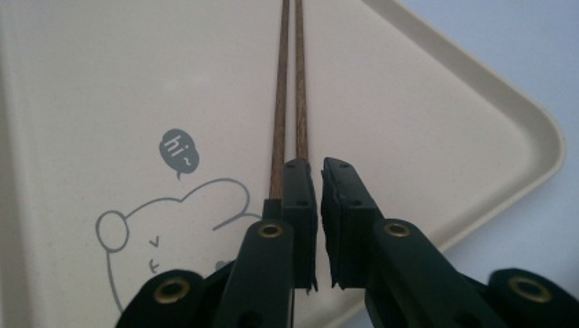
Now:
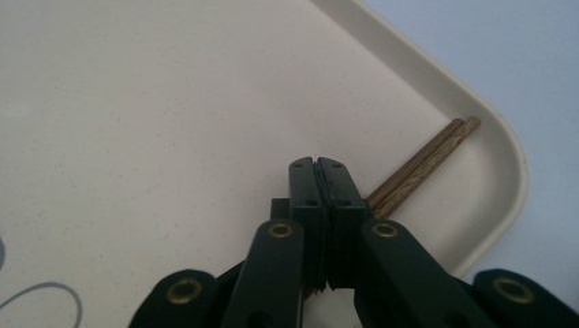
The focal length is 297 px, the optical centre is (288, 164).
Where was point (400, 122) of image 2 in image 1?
[468, 113]
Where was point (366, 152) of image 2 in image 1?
[443, 128]
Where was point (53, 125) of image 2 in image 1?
[225, 88]
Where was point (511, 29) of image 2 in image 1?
[554, 63]
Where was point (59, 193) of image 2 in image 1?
[230, 128]
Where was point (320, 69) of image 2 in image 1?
[408, 74]
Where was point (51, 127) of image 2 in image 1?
[223, 90]
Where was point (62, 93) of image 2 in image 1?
[229, 71]
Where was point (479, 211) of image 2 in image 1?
[529, 173]
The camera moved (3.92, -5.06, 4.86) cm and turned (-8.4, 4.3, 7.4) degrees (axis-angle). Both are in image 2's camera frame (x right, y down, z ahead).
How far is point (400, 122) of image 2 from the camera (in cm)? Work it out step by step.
Match in image 1: (468, 113)
Lens distortion: small
Corrected for the turn = (468, 113) rotated by (8.4, -4.3, -7.4) degrees = (435, 48)
Shift in y = 48 - 122 = -74 px
Pixels from centre = 48 - 164 = -116 px
Depth = (focal length × move down - pixels from centre × move ahead) / shift = (297 × (-5.06) - (-116) × 4.86) / (-74) = (-1502.82 - (-563.76)) / (-74) = -939.06 / (-74) = 12.7 cm
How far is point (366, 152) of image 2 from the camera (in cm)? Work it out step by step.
Match in image 1: (443, 128)
Lens distortion: small
Corrected for the turn = (443, 128) rotated by (8.4, -4.3, -7.4) degrees = (412, 66)
Shift in y = 66 - 152 = -86 px
Pixels from centre = 66 - 164 = -98 px
Depth = (focal length × move down - pixels from centre × move ahead) / shift = (297 × (-5.06) - (-98) × 4.86) / (-86) = (-1502.82 - (-476.28)) / (-86) = -1026.54 / (-86) = 11.9 cm
